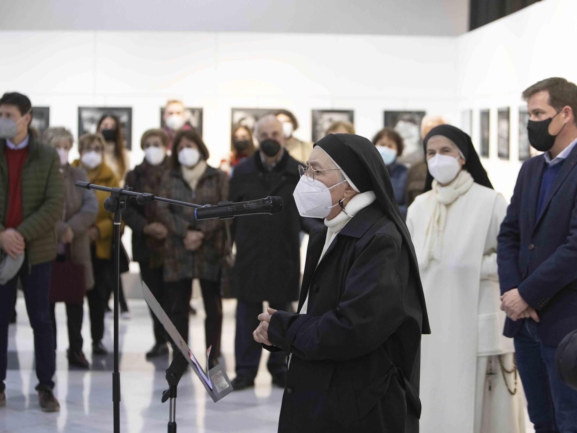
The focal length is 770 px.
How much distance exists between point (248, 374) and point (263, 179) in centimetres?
167

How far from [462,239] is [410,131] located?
21.2ft

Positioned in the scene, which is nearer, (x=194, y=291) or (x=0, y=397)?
(x=0, y=397)

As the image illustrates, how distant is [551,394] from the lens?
161 inches

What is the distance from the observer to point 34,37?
34.7 feet

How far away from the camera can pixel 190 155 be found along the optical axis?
22.7 feet

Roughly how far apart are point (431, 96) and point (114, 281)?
27.5ft

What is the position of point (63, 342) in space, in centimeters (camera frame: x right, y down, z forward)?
(-240, 134, 822)

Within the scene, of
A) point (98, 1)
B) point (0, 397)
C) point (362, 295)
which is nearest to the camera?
point (362, 295)

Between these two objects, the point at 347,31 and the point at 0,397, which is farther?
the point at 347,31

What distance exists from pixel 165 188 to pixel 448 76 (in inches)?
214

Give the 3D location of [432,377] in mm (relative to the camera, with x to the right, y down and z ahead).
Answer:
(836, 936, 4447)

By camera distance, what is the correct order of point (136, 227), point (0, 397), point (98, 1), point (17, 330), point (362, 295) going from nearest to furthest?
point (362, 295), point (0, 397), point (136, 227), point (17, 330), point (98, 1)

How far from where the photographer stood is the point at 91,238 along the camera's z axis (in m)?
7.48

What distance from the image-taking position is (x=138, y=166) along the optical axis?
300 inches

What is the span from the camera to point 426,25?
433 inches

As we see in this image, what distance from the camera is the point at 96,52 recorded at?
418 inches

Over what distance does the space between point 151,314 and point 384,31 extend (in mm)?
5255

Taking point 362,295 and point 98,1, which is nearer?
point 362,295

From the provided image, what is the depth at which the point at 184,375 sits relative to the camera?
7.06m

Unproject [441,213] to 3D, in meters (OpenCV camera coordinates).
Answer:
(0.92, -0.02, 4.63)

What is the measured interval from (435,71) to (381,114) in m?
0.99

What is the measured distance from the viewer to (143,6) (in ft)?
35.2
